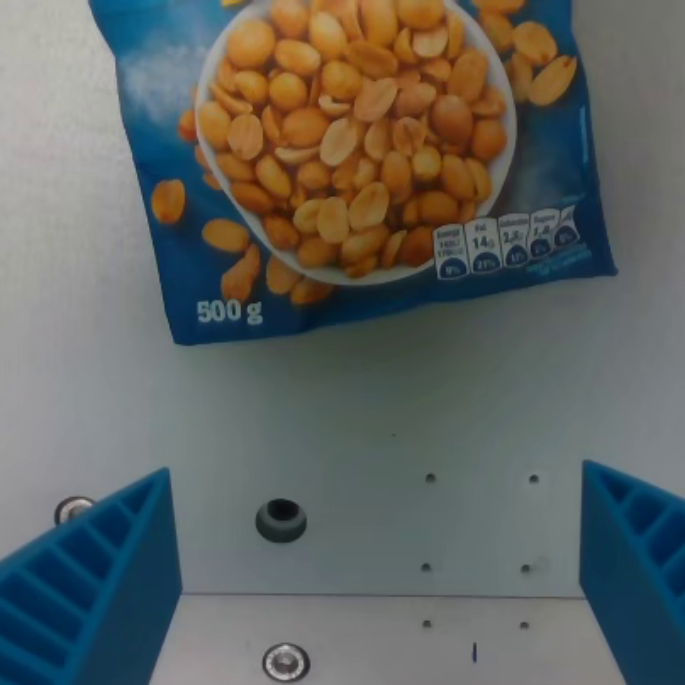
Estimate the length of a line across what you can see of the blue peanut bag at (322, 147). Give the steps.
Physical span ≈ 13.1 cm
Endpoints: (138, 175), (587, 107)
Span in pixels = √((587 − 138)² + (175 − 107)²) = 454 px
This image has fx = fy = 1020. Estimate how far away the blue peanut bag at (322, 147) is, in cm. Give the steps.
Depth = focal length × physical span ÷ span in pixels = 1020 × 13.1 ÷ 454 = 29.4 cm
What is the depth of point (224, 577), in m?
0.376
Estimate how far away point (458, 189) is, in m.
0.295
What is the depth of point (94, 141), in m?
0.310
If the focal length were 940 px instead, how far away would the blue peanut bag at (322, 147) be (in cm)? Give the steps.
Depth = focal length × physical span ÷ span in pixels = 940 × 13.1 ÷ 454 = 27.1 cm
